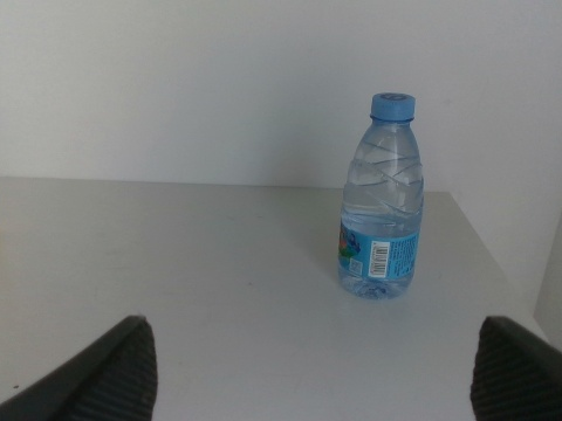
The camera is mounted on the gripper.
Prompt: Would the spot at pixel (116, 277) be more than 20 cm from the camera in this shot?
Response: yes

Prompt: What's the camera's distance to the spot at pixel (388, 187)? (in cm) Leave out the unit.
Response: 40.3

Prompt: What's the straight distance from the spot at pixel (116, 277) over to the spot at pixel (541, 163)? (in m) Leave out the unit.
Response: 0.508

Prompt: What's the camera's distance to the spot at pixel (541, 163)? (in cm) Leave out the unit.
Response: 64.5

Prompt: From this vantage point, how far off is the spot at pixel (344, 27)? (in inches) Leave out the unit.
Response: 22.6

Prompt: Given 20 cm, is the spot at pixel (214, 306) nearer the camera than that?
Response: no

